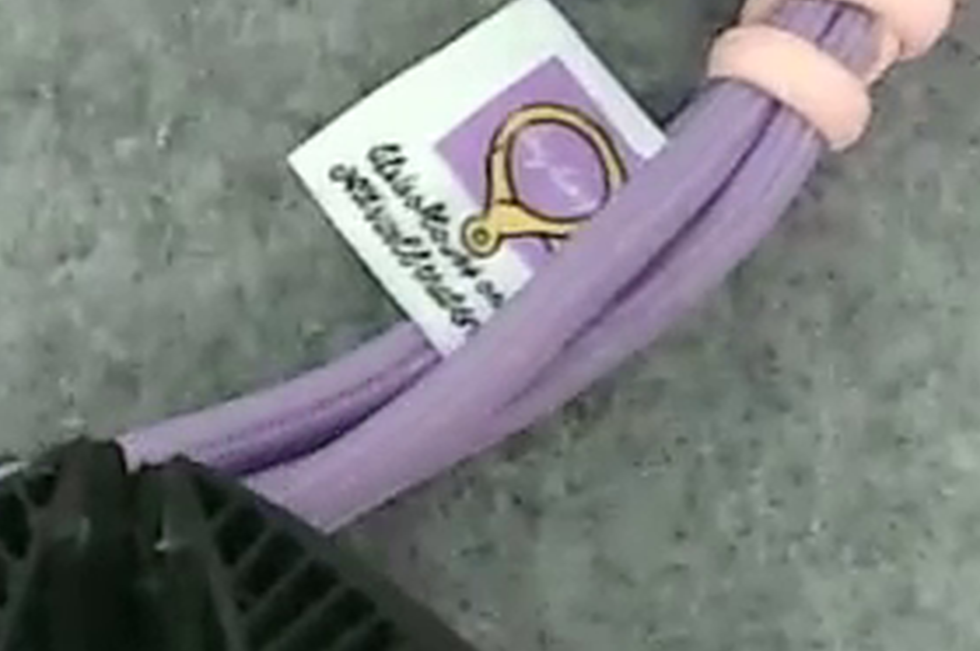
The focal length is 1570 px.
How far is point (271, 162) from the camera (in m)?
0.14
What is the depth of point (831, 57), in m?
0.14
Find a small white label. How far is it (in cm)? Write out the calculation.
Location: (481, 166)
Opposite edges: (360, 260), (597, 58)
Size in the image = √((597 − 360)² + (260 − 58)²) = 311 px
Physical size ≈ 2.9 cm
Distance from the camera = focal length × physical size ÷ size in the image = 1570 × 2.9 ÷ 311 = 14.6 cm
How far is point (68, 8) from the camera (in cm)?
14.1
